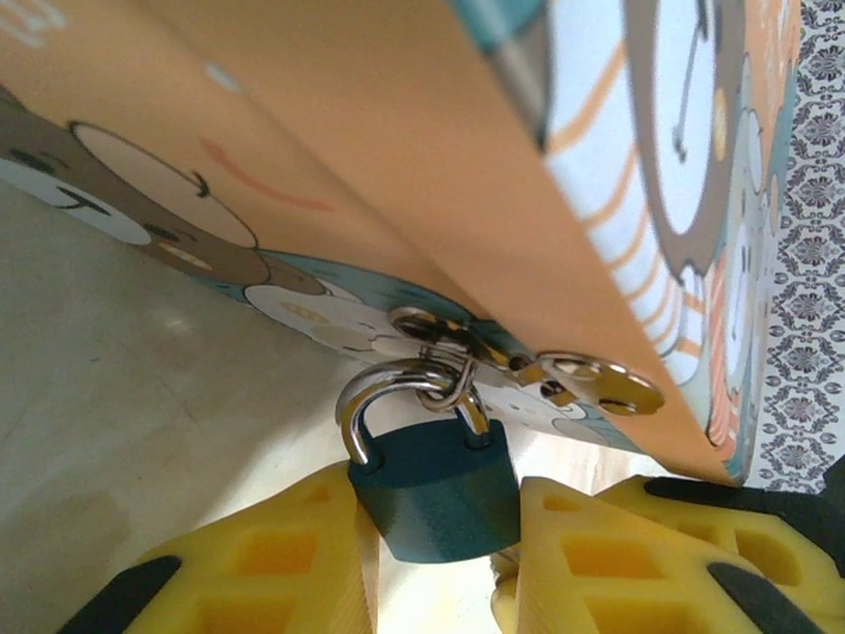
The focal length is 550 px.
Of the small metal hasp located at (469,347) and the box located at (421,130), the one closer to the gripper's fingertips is the small metal hasp.
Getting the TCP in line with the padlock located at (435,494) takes 0.1 cm left and 1.3 cm up.
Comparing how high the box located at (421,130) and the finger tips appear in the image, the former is higher.
